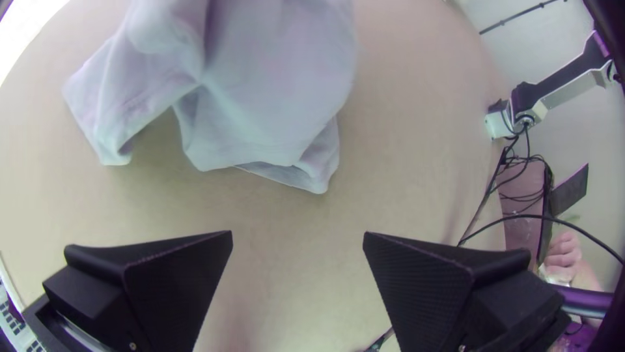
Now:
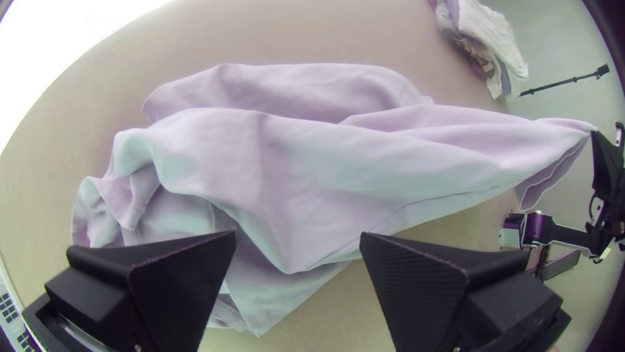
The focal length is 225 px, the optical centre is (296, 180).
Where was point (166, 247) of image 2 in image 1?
on the gripper
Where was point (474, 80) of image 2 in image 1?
out of view
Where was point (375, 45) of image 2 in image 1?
out of view
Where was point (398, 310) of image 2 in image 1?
on the gripper
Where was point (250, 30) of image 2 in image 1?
out of view
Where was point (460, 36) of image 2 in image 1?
out of view
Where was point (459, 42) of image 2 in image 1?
out of view
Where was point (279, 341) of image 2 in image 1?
[199, 182]
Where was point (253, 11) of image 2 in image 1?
out of view
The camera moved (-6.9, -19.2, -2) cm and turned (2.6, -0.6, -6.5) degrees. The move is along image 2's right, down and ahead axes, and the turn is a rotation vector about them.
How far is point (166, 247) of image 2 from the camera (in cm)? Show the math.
Match in image 1: it moves with the camera, so can't triangulate
Depth ≈ 6.1 cm
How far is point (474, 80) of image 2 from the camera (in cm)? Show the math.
Match in image 1: out of view, so can't triangulate
Depth ≈ 35.2 cm
